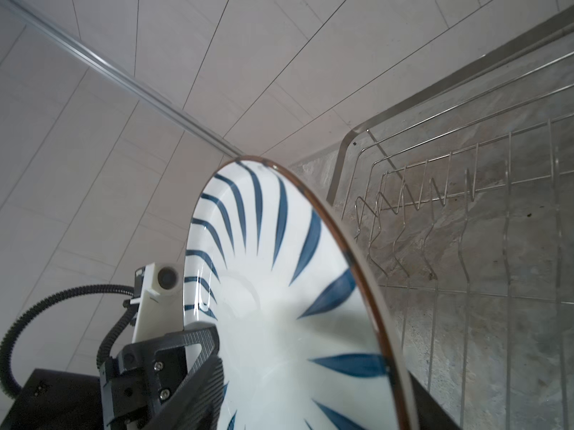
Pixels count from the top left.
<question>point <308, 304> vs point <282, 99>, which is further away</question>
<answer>Point <282, 99>.</answer>
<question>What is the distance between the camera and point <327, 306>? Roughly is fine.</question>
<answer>9 cm.</answer>
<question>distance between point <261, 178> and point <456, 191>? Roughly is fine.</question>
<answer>30 cm.</answer>
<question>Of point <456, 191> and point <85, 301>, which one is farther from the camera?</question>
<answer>Point <85, 301>.</answer>
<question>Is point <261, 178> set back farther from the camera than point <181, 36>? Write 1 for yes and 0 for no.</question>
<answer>0</answer>
